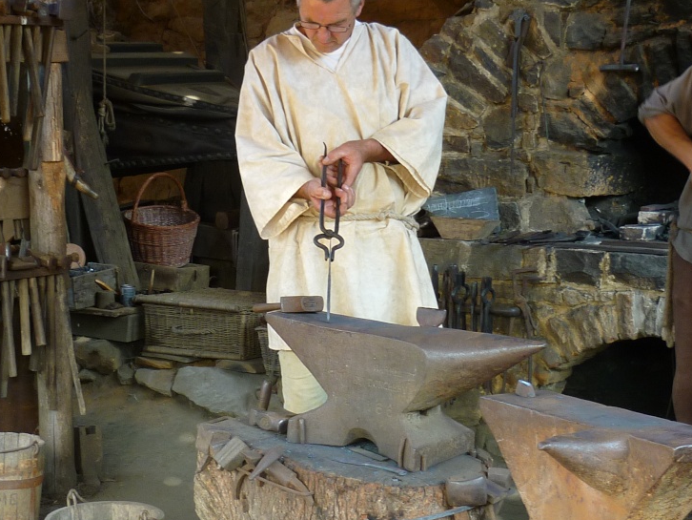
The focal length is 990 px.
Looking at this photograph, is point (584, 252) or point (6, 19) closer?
point (6, 19)

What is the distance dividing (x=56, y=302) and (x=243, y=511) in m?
1.59

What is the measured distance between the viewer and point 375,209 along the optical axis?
117 inches

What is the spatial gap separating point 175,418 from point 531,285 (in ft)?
6.63

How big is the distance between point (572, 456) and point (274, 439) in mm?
1125

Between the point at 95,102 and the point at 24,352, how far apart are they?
2.75 metres

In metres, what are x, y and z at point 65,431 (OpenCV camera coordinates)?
(-1.18, 0.72, 4.17)

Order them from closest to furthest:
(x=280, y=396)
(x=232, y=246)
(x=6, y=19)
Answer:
(x=6, y=19) < (x=280, y=396) < (x=232, y=246)

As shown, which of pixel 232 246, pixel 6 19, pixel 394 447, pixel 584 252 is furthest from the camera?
pixel 232 246

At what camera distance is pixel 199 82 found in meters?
6.66

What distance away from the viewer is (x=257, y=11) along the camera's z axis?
28.2 ft

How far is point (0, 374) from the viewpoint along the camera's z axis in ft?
13.0

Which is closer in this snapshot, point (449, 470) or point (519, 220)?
point (449, 470)

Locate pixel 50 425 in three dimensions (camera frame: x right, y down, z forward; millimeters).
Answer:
(-1227, 686, 4117)

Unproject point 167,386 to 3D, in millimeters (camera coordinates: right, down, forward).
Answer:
(-995, 705, 5518)

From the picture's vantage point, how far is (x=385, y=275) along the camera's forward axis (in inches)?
118

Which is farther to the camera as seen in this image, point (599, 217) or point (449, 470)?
point (599, 217)

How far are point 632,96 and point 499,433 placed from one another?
3.03 meters

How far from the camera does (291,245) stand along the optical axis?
9.71 feet

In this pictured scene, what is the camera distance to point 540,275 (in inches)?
180

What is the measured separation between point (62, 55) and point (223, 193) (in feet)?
9.66

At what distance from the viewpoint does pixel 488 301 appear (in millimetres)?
4633

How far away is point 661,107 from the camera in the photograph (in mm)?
3292
